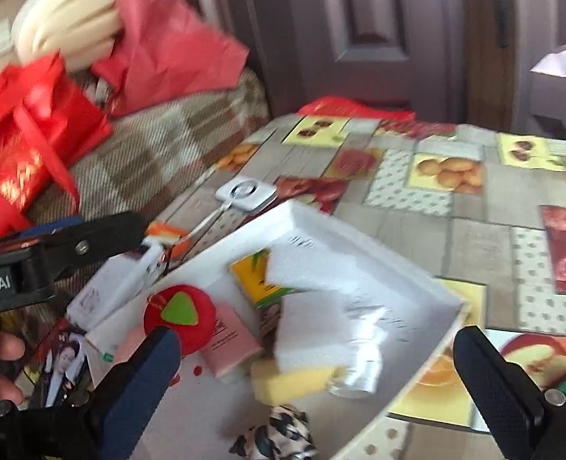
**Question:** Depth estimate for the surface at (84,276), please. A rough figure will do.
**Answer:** About 53 cm

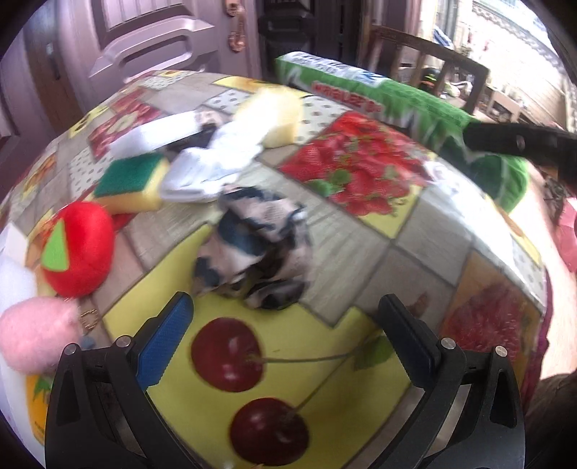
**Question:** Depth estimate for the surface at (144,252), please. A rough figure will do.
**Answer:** About 13 cm

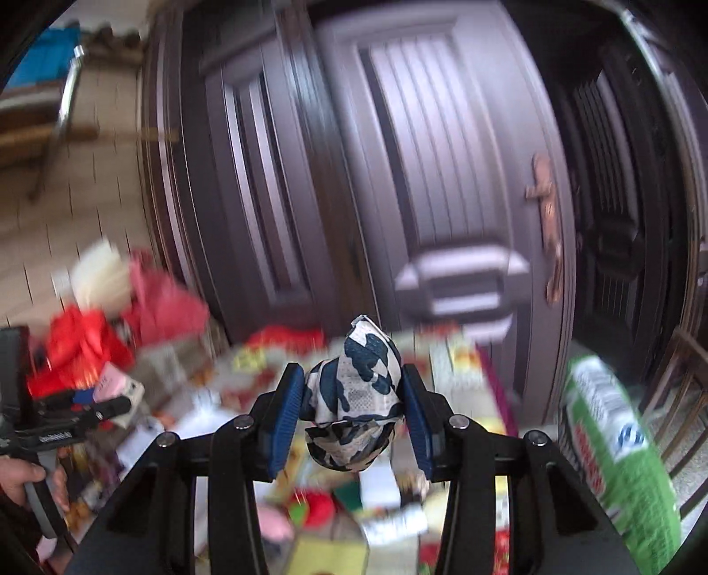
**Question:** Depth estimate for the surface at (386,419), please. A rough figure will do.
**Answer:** About 10 cm

